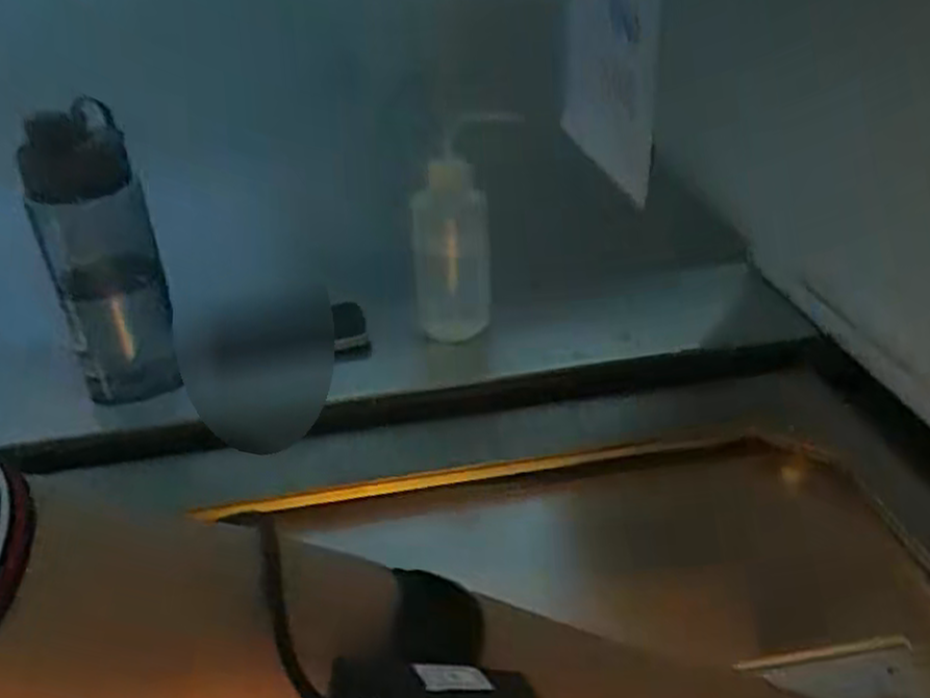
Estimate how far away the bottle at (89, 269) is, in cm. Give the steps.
Opposite edges: (52, 110), (152, 397)
Real span ≈ 25.6 cm
Apparent span = sqrt((152 - 52)^2 + (397 - 110)^2) = 304 px
Focal length ≈ 810 px
Depth = focal length * real span / apparent span = 810 * 25.6 / 304 = 68.2 cm
